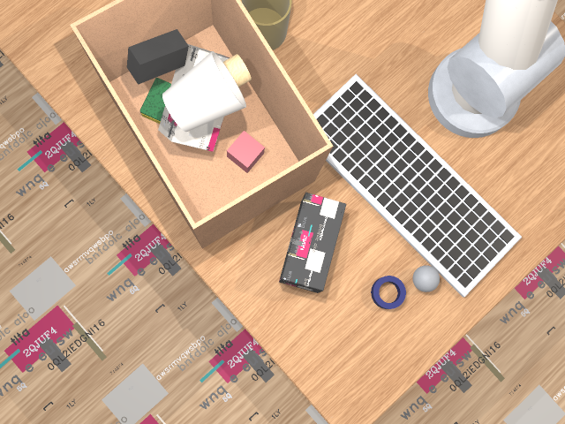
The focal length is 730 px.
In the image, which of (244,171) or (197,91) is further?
(244,171)

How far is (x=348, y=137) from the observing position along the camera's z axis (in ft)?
3.663

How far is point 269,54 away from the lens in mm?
915

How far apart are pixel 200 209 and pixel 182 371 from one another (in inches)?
26.63

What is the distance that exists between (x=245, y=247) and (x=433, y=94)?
371mm

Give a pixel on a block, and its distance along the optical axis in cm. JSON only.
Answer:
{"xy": [157, 56], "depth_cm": 95.3}

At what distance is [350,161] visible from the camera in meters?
1.108

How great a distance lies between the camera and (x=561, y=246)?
1.755 m

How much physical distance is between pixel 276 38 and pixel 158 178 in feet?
0.914

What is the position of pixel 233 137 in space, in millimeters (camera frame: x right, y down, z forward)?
(-75, -115, 1117)

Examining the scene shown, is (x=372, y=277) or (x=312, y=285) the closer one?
(x=312, y=285)

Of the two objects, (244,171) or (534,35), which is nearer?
(534,35)

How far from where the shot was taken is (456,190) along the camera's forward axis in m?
1.111

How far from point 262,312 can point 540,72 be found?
515mm

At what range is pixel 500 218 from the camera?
1.111 meters

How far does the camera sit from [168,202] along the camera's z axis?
1.098 metres

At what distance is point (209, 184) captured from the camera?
3.620ft

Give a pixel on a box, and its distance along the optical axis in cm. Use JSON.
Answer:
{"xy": [312, 243], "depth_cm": 102.7}

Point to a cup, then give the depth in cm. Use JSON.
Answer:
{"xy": [203, 94], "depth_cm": 89.2}

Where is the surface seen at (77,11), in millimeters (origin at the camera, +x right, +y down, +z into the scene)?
(-321, -314, 1136)
